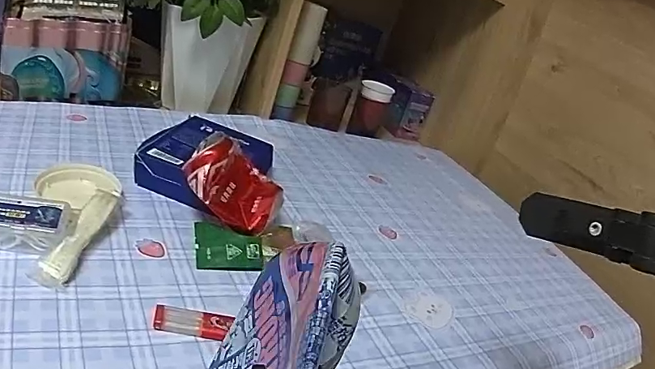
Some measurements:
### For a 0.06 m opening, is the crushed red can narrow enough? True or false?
False.

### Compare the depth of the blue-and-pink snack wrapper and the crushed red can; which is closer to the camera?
blue-and-pink snack wrapper

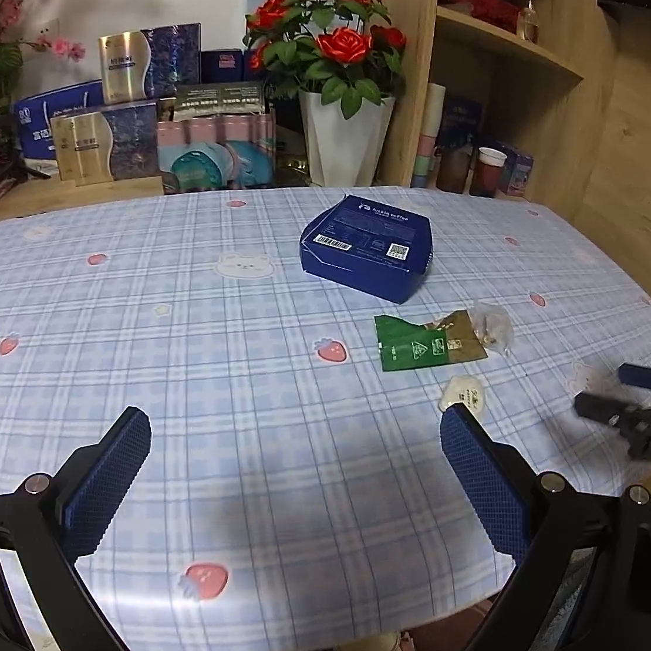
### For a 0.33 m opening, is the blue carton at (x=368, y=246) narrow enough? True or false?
True.

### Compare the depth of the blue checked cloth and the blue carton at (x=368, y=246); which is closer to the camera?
blue checked cloth

